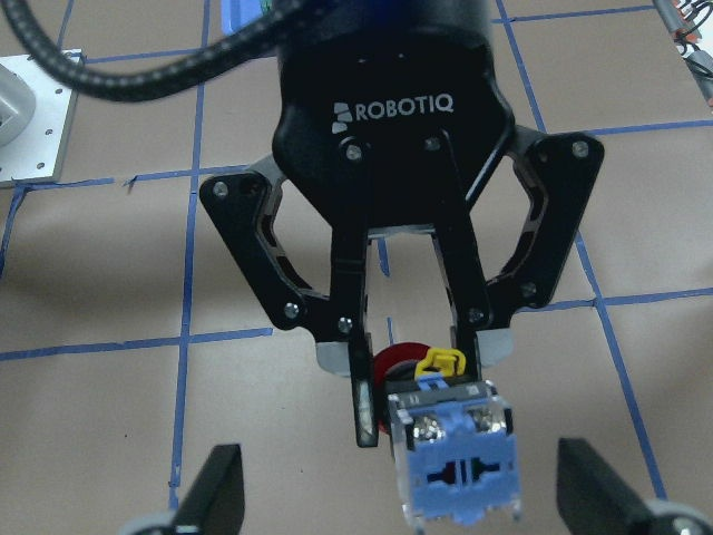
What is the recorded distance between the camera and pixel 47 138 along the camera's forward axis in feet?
2.410

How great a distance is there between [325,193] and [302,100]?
0.031 meters

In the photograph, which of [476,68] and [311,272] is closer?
[476,68]

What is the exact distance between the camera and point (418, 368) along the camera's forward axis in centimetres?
17.2

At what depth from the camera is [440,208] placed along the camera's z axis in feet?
0.571

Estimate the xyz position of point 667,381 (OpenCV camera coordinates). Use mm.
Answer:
(325, 126, 548)

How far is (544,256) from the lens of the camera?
0.175 metres

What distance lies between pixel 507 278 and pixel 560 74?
2.276 feet

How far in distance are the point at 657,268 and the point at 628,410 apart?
181mm

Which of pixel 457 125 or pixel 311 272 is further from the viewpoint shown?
pixel 311 272

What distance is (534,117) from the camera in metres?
0.726

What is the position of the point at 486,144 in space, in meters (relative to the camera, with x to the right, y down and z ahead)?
(0.041, -0.040, 0.171)

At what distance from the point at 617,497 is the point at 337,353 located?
99 mm

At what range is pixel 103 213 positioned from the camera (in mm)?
683

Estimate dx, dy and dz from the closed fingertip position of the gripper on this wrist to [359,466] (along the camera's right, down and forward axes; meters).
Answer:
(-0.015, 0.146, 0.363)

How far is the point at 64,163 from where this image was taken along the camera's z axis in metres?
0.726

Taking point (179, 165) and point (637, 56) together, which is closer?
point (179, 165)

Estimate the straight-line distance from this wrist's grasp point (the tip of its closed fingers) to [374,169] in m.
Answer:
0.093

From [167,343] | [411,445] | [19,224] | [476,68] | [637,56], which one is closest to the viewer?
[411,445]

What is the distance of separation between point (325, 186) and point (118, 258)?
558mm

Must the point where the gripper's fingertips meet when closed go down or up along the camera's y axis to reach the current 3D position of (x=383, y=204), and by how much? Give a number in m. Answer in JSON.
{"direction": "up", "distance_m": 0.080}

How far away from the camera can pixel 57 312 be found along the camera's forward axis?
619mm

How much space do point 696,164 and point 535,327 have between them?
0.332 meters

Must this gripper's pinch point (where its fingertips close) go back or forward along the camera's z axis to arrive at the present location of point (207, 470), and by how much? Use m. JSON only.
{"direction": "back", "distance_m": 0.032}

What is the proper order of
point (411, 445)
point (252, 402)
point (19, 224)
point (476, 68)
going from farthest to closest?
point (19, 224)
point (252, 402)
point (476, 68)
point (411, 445)

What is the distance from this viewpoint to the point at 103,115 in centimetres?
76.6

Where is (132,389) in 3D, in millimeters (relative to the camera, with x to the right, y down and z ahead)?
(-256, 139, 571)
